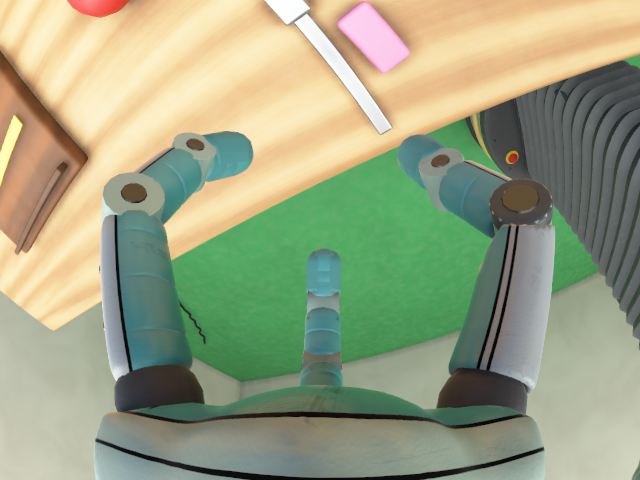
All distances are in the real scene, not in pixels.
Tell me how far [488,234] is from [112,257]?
0.315 feet

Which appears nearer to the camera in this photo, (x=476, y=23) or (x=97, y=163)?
(x=476, y=23)

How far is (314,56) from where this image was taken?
19.2cm

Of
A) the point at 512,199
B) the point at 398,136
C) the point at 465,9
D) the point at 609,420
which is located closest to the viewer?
the point at 512,199

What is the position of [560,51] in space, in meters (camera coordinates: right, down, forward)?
(0.199, -0.156, 0.165)

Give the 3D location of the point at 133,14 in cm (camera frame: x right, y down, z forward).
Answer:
(-14.0, -17.0, 15.7)

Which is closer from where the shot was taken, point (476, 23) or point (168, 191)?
point (168, 191)

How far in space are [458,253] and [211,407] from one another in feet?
5.214

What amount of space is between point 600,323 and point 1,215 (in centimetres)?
265.6

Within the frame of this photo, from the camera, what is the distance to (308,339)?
0.463 feet

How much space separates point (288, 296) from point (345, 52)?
5.246 ft

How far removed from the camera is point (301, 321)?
1900mm

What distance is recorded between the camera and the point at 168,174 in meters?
0.080

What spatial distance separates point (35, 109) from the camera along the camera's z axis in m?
0.183

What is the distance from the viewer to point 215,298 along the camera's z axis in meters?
1.747

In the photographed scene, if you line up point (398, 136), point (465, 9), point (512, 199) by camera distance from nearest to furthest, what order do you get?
point (512, 199) → point (465, 9) → point (398, 136)

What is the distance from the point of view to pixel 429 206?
1.256 m

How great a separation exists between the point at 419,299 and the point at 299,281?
28.32 inches

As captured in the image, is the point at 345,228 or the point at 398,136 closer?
the point at 398,136

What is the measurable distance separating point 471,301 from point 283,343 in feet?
7.245

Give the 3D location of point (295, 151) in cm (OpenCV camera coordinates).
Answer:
(-2.0, -7.3, 24.7)

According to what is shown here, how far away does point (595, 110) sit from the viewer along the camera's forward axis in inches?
14.55

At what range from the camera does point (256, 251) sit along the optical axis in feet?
4.785
